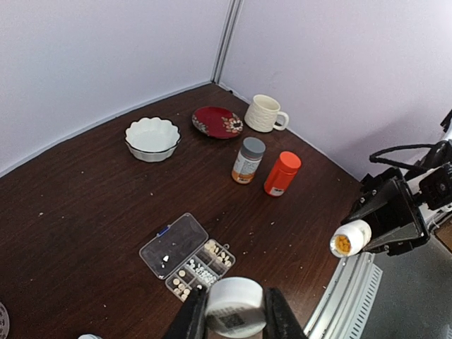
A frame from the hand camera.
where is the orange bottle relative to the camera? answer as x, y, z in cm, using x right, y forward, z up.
(11.8, 50.0, 2.4)

